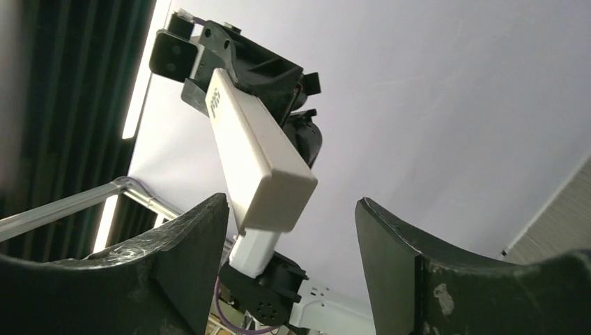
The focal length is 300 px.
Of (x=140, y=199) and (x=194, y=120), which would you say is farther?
(x=140, y=199)

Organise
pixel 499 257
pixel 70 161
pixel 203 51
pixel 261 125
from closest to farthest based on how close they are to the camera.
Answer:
pixel 261 125
pixel 203 51
pixel 499 257
pixel 70 161

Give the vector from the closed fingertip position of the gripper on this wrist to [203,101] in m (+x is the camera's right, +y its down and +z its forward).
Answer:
(-0.083, -0.079, 0.128)

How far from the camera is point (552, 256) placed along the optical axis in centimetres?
48.7

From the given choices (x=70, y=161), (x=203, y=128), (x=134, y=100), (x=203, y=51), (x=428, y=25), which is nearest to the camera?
(x=203, y=51)

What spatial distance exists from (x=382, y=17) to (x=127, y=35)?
80.53 inches

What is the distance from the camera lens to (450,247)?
0.09 m

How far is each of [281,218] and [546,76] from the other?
70.1 cm

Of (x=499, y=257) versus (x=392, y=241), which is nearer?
(x=392, y=241)

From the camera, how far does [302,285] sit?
0.48 meters

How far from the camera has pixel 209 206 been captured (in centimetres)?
12.3

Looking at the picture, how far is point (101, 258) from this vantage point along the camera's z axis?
70 millimetres

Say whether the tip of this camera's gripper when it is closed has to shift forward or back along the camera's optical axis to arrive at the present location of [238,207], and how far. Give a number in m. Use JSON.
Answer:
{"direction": "back", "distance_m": 0.024}

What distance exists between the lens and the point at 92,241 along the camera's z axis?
8.718ft

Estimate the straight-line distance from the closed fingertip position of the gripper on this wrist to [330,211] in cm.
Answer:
63.8

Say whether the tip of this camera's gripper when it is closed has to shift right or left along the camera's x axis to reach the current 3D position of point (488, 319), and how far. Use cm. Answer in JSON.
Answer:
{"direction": "right", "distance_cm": 3.7}

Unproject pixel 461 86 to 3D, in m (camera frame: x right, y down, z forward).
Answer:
(0.342, -0.172, 0.624)

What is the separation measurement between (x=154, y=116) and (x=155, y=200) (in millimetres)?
246

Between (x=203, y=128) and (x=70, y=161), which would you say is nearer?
(x=203, y=128)

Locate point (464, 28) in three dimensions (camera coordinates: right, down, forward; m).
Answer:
(0.335, -0.280, 0.598)

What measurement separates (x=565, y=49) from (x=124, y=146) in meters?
2.69

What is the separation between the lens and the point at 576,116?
22.99 inches

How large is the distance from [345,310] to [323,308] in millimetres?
33

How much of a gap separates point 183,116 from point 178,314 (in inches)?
31.02

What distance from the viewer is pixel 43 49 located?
165.8 cm

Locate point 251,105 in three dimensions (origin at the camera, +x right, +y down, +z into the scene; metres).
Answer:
(-0.027, -0.037, 0.176)

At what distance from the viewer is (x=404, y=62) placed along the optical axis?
642 mm
